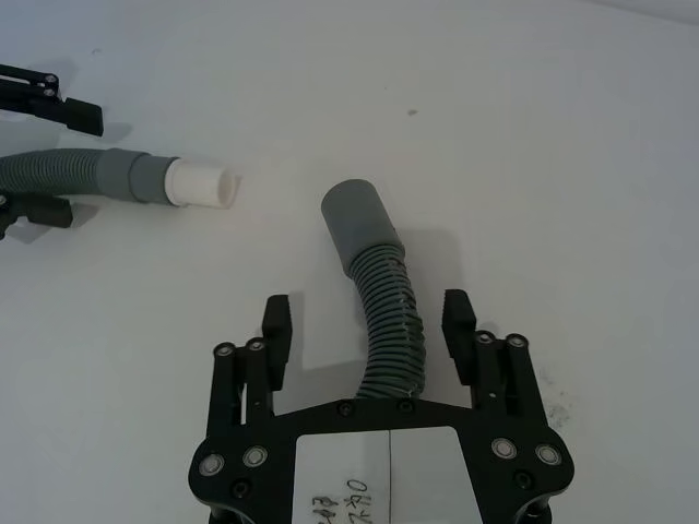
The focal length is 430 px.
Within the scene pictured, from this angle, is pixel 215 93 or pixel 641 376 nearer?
pixel 641 376

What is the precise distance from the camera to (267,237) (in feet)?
0.652

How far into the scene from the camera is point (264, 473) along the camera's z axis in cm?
10.2

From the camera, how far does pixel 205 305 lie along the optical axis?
0.185 m

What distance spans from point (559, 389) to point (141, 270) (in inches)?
7.18

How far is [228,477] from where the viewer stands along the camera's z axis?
0.102m

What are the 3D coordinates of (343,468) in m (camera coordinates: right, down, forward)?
(-0.002, 0.049, 0.101)

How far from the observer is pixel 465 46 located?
245 mm

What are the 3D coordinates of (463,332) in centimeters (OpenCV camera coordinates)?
(4.1, 2.6, 15.6)

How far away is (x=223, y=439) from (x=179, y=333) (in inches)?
3.20

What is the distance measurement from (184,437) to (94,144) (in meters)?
0.179

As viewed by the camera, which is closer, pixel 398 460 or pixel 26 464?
pixel 398 460

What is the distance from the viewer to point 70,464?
16.0 cm

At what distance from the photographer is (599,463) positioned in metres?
0.140

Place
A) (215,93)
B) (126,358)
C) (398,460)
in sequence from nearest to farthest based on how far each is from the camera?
(398,460) < (126,358) < (215,93)

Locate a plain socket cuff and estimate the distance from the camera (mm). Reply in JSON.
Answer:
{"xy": [355, 213], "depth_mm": 170}

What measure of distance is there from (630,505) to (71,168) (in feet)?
0.877

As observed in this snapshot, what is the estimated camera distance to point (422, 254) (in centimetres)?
18.5
